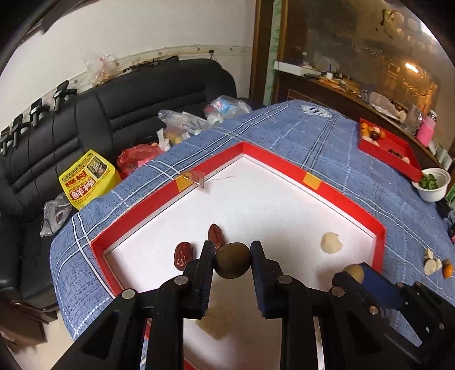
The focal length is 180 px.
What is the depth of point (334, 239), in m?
0.17
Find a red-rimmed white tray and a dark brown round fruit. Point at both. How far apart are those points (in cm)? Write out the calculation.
Red-rimmed white tray: at (255, 194), depth ~ 22.7 cm
Dark brown round fruit: at (233, 258), depth ~ 10.4 cm
Gap across the image ~ 5.5 cm
Depth gap = 22.7 - 10.4 = 12.3 cm
Distance = sqrt(gap across the image**2 + depth gap**2) = sqrt(5.5**2 + 12.3**2) = 13.5 cm
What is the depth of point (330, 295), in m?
0.06
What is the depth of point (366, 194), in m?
0.25
